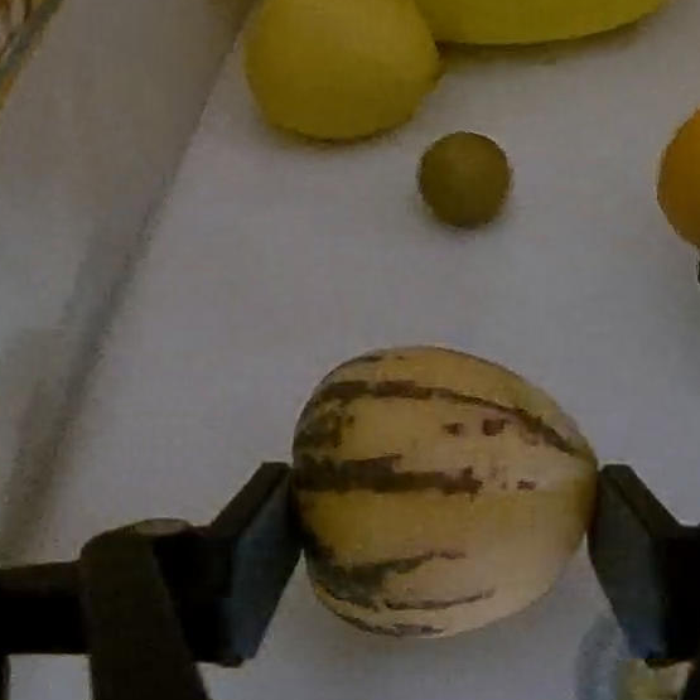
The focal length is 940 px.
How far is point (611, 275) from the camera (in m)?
0.251
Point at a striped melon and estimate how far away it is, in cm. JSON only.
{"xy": [443, 498], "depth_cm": 13.9}
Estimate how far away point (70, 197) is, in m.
0.209
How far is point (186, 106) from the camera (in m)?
0.301
